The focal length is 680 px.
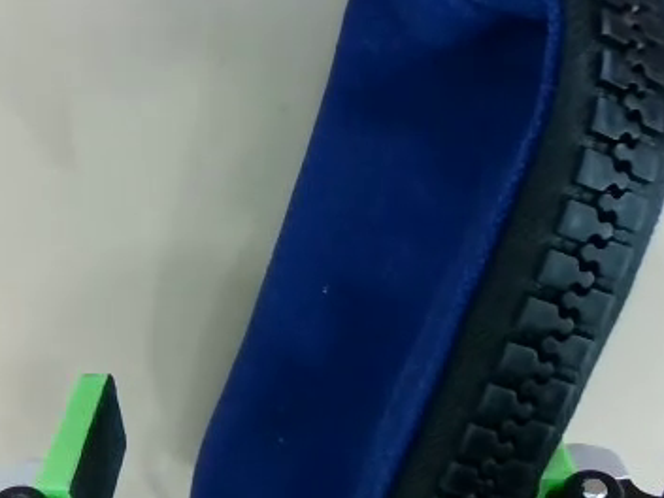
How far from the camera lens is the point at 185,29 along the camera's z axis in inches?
6.99

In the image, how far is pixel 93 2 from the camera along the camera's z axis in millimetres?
174

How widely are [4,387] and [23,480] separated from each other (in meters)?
0.135

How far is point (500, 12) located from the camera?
118mm

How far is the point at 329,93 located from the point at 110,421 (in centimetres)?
10.2

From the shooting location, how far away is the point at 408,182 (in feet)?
0.467

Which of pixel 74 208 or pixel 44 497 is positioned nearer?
pixel 44 497

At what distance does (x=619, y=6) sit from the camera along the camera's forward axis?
0.102 m

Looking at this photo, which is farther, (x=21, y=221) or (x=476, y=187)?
(x=21, y=221)

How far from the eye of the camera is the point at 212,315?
0.688 ft

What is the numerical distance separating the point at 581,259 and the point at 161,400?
0.159 meters

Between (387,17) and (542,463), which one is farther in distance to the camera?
(387,17)

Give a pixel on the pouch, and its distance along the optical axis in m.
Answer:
(444,289), 0.119 m

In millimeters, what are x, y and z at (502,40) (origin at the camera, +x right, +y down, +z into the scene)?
(32, -38, 119)

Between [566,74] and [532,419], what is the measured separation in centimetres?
5.7

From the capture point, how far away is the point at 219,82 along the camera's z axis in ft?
0.601

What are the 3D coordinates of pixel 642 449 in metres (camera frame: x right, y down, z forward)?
(0.117, 0.077, 0.234)

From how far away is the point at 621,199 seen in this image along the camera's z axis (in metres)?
0.102
